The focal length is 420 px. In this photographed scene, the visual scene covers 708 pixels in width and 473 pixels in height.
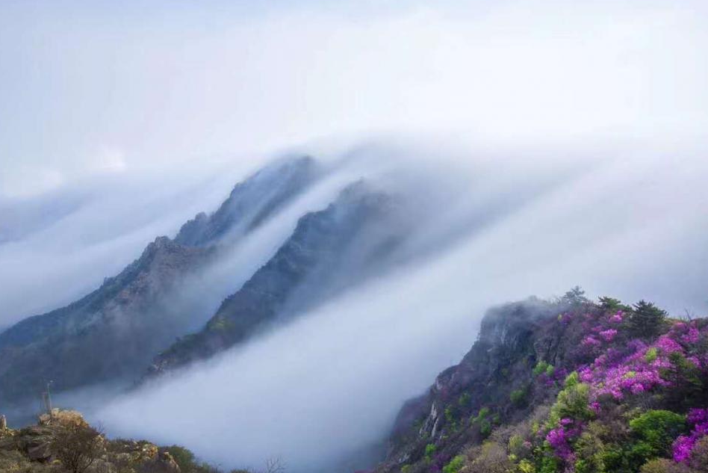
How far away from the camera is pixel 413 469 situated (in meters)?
31.4

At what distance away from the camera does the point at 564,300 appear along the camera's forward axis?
35385 mm

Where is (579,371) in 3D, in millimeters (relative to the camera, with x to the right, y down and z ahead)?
(12844, 7736, 24399)

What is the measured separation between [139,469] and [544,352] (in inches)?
1035

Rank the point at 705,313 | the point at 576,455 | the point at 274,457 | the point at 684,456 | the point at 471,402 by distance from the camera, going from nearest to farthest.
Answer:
the point at 684,456, the point at 576,455, the point at 471,402, the point at 705,313, the point at 274,457

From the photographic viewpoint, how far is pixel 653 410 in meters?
15.3

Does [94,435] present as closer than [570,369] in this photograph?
Yes

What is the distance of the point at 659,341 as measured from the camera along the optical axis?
2173 cm

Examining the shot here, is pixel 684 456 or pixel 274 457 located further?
pixel 274 457

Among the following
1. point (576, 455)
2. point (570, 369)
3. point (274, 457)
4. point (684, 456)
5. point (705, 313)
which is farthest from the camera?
point (274, 457)

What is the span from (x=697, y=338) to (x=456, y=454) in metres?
15.4

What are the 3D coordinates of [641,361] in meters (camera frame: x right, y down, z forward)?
(13.74, 6.01, 20.63)

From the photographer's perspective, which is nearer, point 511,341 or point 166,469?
point 166,469

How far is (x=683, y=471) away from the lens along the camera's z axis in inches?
466

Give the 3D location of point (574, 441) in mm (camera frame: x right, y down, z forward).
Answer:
(8519, 7965, 16508)

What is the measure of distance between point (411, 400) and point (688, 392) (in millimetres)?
45802

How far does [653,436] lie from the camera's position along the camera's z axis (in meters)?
14.2

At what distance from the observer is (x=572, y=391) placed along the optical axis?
770 inches

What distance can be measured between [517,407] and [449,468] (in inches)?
241

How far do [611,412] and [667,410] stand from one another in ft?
7.08

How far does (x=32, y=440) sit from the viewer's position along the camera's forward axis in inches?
758

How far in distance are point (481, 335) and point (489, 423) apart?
14.9 m

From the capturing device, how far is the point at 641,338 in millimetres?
24040
